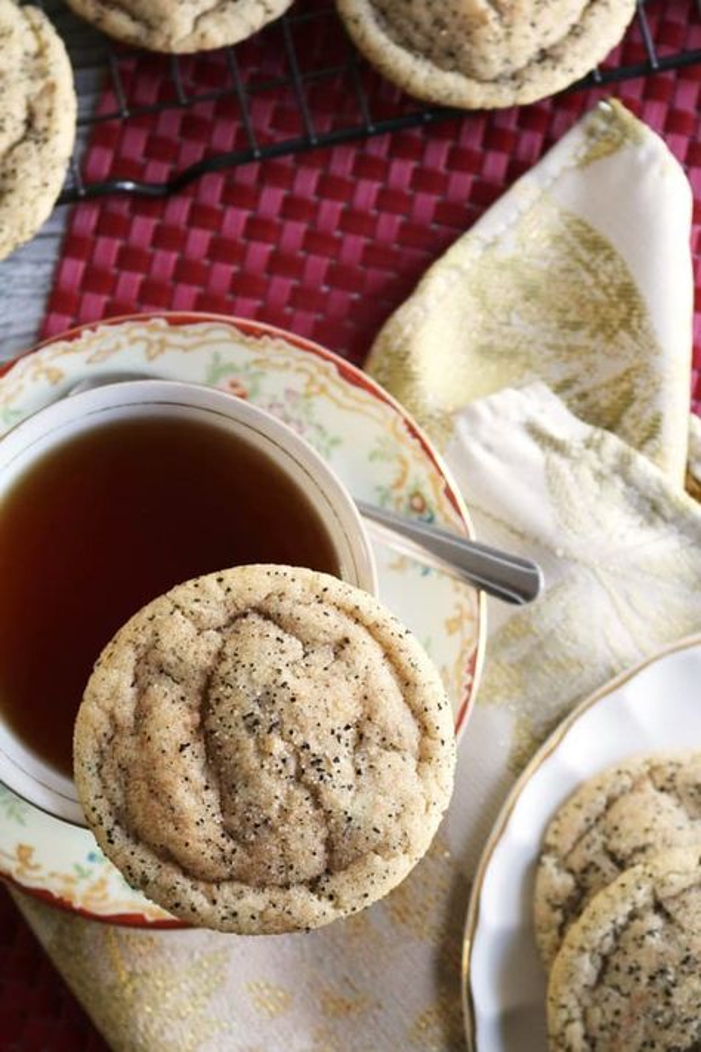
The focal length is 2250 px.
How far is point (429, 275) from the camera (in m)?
0.608
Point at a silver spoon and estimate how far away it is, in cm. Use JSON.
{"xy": [414, 533], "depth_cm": 56.4}
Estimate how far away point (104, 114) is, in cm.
61.7
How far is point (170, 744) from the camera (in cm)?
49.2
